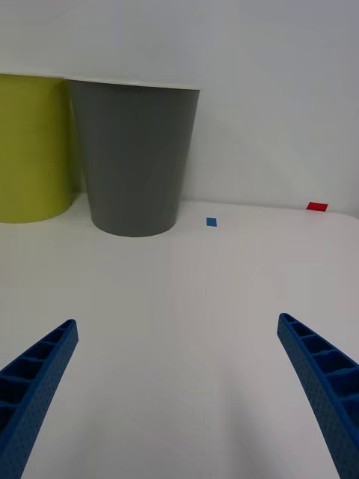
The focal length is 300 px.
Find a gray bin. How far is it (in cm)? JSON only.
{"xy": [134, 155], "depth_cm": 42.0}
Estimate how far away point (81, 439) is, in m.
0.215
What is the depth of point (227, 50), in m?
0.517
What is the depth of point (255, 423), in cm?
23.5
